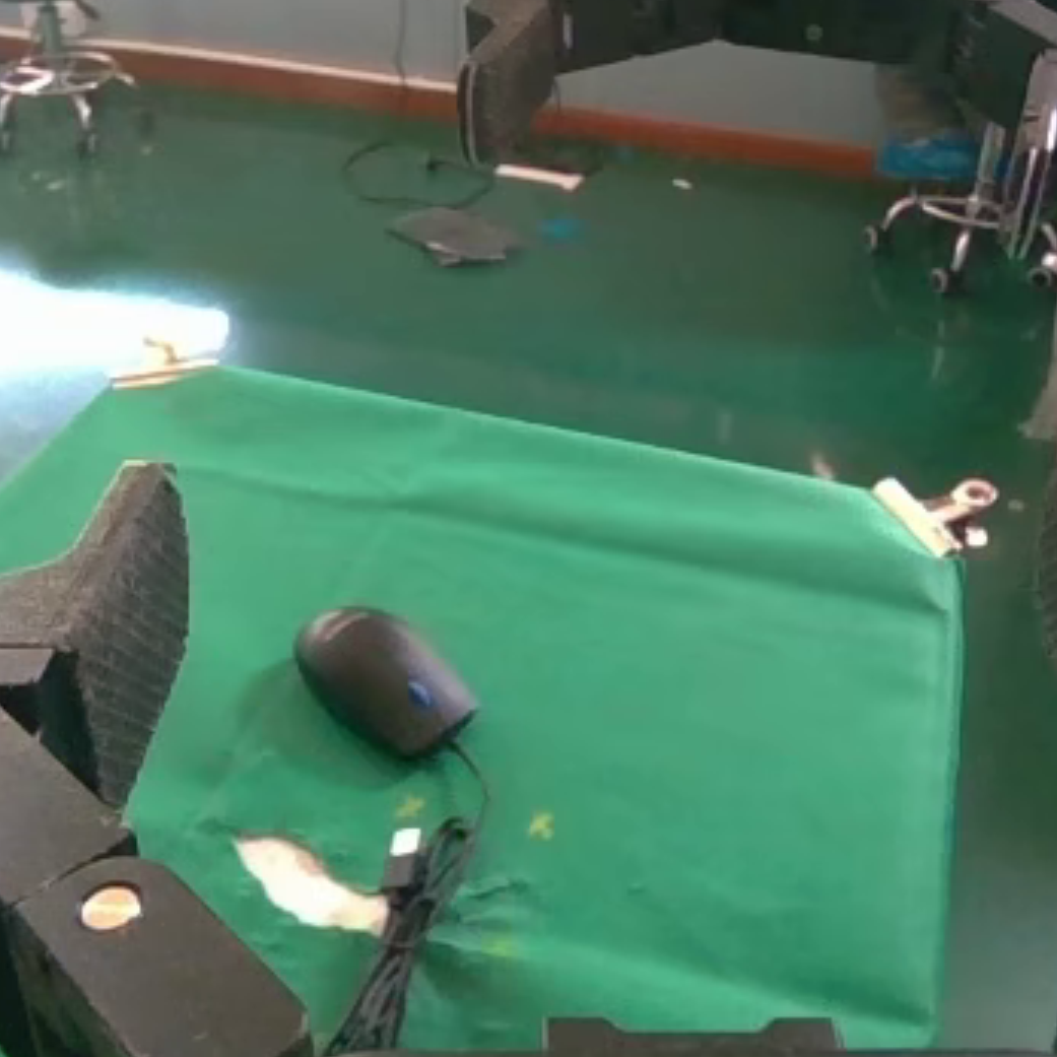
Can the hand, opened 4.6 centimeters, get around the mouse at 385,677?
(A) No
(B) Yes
A
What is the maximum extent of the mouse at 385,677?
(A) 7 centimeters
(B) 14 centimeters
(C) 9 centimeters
C
